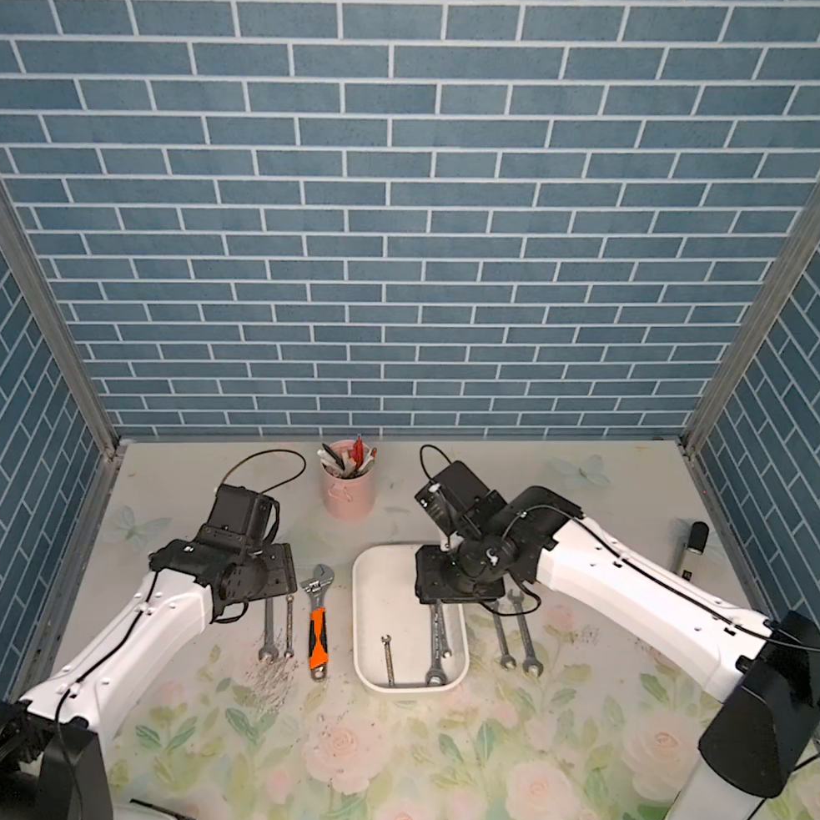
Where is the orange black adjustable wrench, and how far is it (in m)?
(323, 576), 1.019 m
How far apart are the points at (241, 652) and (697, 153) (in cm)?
97.5
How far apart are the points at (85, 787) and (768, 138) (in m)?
1.094
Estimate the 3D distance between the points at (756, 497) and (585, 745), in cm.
55.7
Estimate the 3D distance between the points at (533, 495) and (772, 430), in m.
0.683
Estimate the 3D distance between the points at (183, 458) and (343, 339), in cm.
40.2
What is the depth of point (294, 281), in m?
1.002
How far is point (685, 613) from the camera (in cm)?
49.3
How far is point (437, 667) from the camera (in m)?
0.931
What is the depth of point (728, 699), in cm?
44.7
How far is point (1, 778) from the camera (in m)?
0.458
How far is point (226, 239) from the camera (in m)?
0.952
